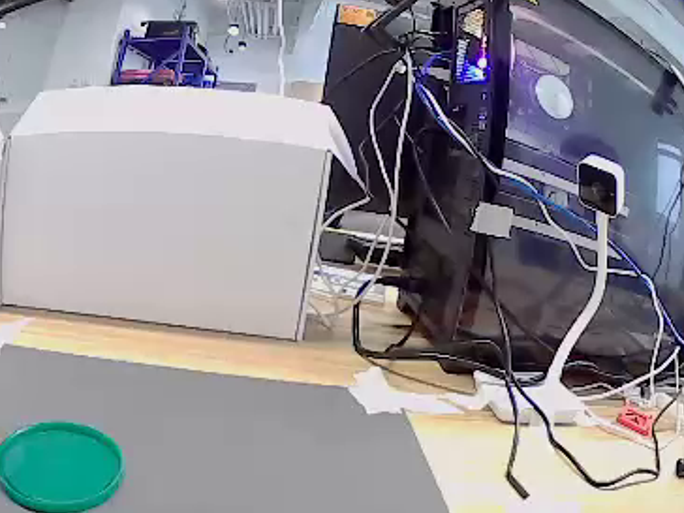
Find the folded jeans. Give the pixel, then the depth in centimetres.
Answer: I can't spot any folded jeans.
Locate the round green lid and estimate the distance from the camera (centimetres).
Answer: (61, 466), 24.9 centimeters
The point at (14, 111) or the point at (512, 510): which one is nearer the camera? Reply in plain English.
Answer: Pretty sure it's the point at (512, 510).
